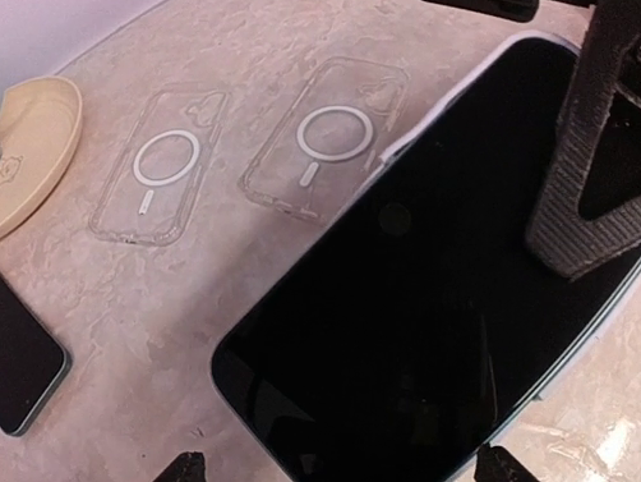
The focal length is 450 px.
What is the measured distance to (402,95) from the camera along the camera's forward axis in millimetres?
338

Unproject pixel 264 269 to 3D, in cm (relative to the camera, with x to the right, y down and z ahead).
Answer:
(-3.3, 1.7, 27.1)

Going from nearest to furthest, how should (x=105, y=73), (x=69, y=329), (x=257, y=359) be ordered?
(x=257, y=359) → (x=69, y=329) → (x=105, y=73)

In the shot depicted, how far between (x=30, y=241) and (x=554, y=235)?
0.349 meters

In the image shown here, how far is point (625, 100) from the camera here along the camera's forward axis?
0.343 ft

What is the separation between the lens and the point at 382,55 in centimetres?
36.8

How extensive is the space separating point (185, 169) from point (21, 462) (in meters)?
0.234

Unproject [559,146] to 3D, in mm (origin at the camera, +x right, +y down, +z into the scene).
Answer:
(60, -24, 102)

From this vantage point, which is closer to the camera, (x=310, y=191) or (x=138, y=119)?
(x=310, y=191)

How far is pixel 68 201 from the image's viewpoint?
318 millimetres

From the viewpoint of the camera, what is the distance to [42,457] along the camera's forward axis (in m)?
0.218

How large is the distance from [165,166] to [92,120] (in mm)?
115

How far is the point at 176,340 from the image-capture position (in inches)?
9.90

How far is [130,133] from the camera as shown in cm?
34.8

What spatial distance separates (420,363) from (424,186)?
47mm

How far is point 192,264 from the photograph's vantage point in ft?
0.909

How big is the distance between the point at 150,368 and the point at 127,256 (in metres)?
0.082

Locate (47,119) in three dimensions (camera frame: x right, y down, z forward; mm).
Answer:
(-260, -116, 367)

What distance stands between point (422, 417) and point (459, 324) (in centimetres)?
2.5

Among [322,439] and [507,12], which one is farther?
[507,12]

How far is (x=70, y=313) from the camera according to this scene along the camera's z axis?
26.7 centimetres

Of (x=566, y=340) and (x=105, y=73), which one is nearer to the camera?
(x=566, y=340)

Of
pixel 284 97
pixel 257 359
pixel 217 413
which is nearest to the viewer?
pixel 257 359
